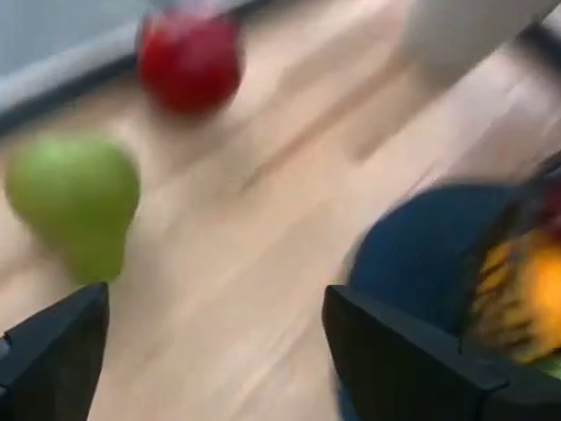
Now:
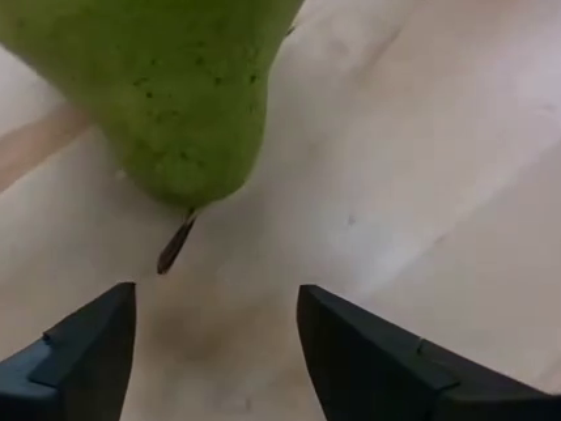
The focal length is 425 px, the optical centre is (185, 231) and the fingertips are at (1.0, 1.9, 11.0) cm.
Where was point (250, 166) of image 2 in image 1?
[122, 264]
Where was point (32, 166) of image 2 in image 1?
[22, 274]
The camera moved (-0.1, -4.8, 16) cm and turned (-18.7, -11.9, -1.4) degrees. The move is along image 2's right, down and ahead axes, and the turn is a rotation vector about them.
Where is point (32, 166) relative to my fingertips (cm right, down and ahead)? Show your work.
Match in image 1: (22, 274)
Lens distortion: small
Corrected for the turn = (22, 274) rotated by (18.7, 11.9, 1.4) degrees = (116, 132)
Disparity in x = 116 − 32 = 84 px
Pixels from centre = 116 − 185 = -69 px
Depth = (focal length × move right − pixels from centre × move ahead) / disparity = (425 × (-0.1) − (-69) × 16) / 84 = (-42.5 − (-1104)) / 84 = 1061.5 / 84 = 12.6 cm
Right of the camera = (x − centre x) × depth / focal length = (32 − 185) × 12.6 / 425 = -4.5 cm
Down from the camera = (y − centre y) × depth / focal length = (166 − 231) × 12.6 / 425 = -1.9 cm
From the fingertips = (right, down, depth) − fingertips = (-4.5, -1.9, 12.6) − (1.0, 1.9, 11.0) = (-5.5, -3.8, 1.6) cm
Between the fingers? no
